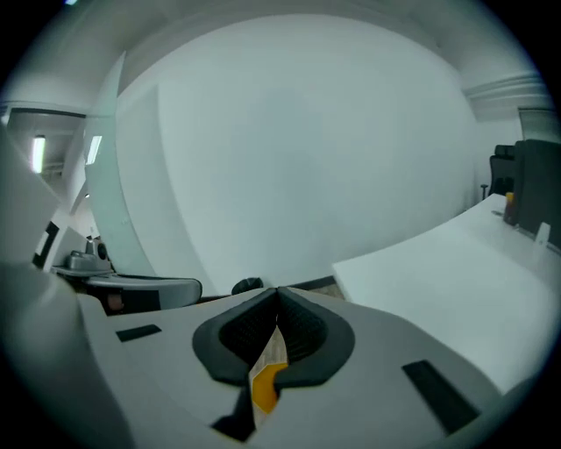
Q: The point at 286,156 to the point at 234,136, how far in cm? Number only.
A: 37.8
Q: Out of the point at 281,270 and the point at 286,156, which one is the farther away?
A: point at 281,270
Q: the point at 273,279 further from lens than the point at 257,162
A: yes
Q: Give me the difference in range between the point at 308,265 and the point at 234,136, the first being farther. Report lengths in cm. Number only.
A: 25.2
